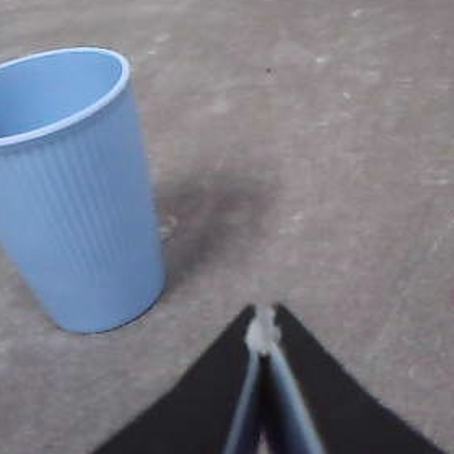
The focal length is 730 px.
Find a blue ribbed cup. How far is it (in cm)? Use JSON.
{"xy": [36, 134], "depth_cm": 25.9}
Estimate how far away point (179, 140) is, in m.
0.461
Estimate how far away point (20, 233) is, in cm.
28.2
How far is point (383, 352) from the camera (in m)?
0.284
